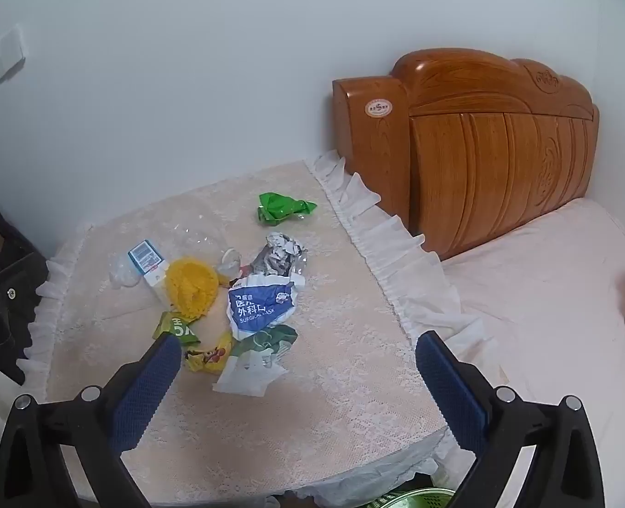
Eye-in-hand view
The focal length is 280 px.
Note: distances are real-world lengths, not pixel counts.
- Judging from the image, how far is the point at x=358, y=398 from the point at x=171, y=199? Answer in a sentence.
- The Euclidean distance from the point at x=358, y=398 to the point at x=171, y=199 measures 54.2 centimetres.
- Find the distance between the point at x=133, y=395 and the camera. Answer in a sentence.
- From the lens, the point at x=133, y=395 is about 6.6 centimetres away.
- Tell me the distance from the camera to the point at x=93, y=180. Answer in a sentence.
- The scene depth at the point at x=93, y=180 is 47.2 centimetres.
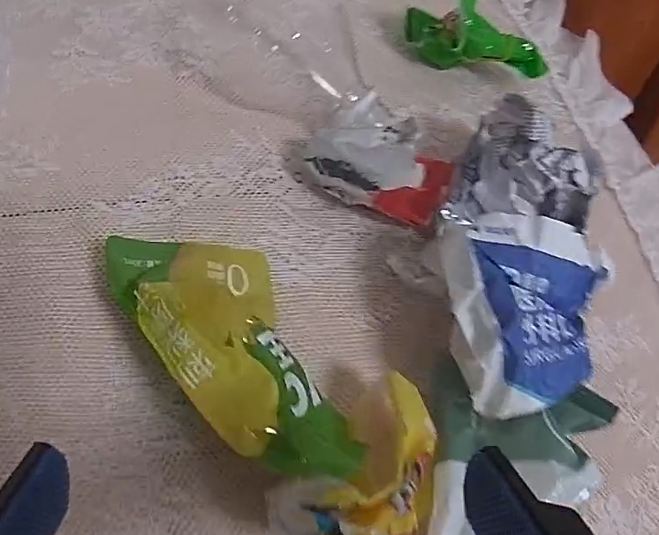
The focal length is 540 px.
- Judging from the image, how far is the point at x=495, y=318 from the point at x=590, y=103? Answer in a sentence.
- The Euclidean distance from the point at x=495, y=318 to the point at x=590, y=103 measures 27.6 centimetres.
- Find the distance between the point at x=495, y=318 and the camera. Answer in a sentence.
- From the lens, the point at x=495, y=318 is about 18.1 centimetres away.
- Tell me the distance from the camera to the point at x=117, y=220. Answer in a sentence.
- The scene depth at the point at x=117, y=220 is 21.2 centimetres.
